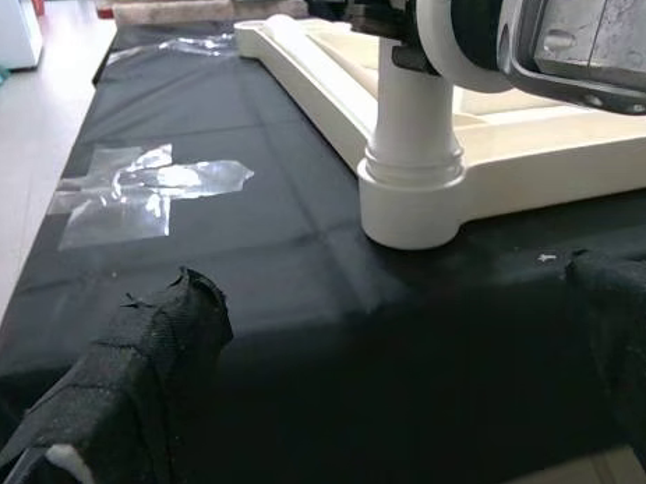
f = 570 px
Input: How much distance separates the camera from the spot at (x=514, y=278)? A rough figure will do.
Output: 284 mm.
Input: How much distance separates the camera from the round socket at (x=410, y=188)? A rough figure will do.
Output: 294 mm.
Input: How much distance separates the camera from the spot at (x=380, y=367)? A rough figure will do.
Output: 279 mm.
